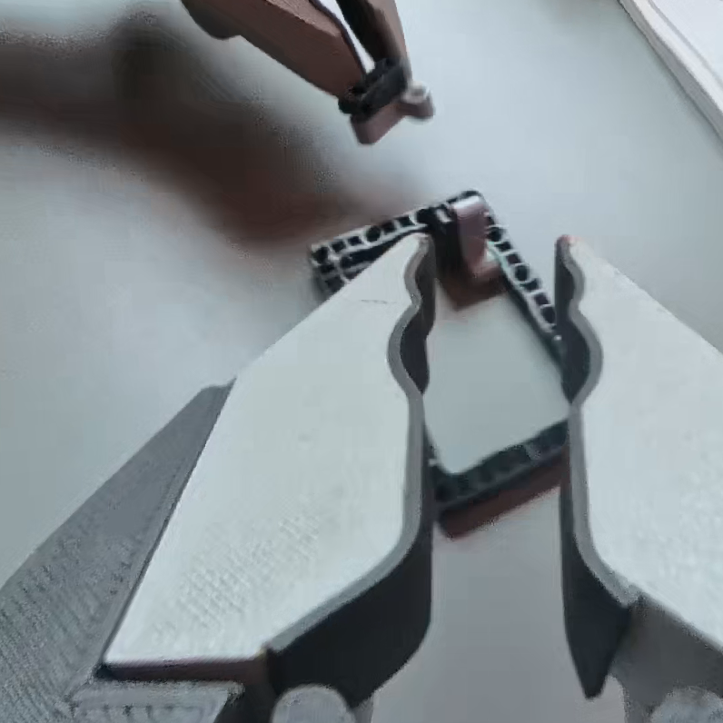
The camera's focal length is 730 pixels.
How far does the camera sit from the point at x=302, y=332 (inches)?
Answer:
Roughly 4.3in from the viewpoint.
What's the extra depth of the point at x=599, y=31 beyond the point at x=515, y=664 (inches)?
Answer:
Looks like 4.0in.
Report the depth value at the point at x=42, y=113. Give it in inches.
Answer:
Maybe 10.7in.
Of the two, the point at x=525, y=595 and the point at x=378, y=54, which one is farther back?
Answer:
Probably the point at x=378, y=54.
depth from camera for the point at x=295, y=519
Give it in inches.
Answer:
Depth: 3.2in.
Say how far the point at x=525, y=595 is from the point at x=515, y=664. Give it in inches.
Answer:
That's roughly 0.6in.
